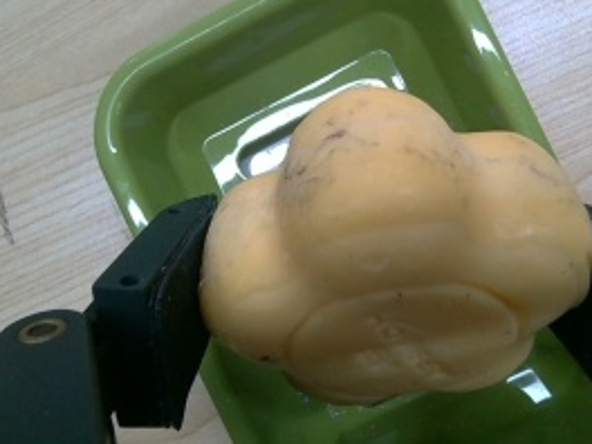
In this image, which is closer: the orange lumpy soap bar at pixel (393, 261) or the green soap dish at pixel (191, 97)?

orange lumpy soap bar

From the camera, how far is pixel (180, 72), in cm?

11.8

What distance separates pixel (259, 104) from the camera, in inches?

5.3

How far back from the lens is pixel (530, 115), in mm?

101

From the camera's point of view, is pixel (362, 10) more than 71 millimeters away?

Yes.

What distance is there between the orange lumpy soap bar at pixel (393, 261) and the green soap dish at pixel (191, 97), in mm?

85

